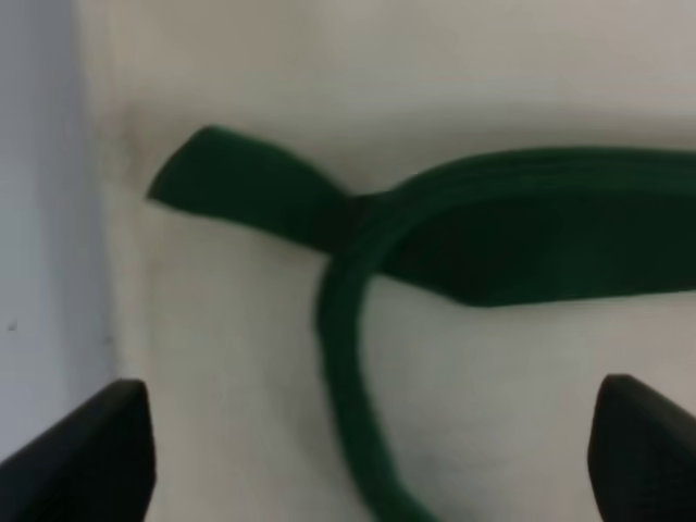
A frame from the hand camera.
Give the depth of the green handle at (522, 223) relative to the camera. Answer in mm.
240
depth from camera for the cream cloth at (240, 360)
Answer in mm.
259
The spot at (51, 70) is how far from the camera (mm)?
241
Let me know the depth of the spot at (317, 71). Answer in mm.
243
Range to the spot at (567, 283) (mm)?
248
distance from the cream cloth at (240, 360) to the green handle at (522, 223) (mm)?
120
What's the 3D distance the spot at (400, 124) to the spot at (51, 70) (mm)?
128
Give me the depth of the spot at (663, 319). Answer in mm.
258
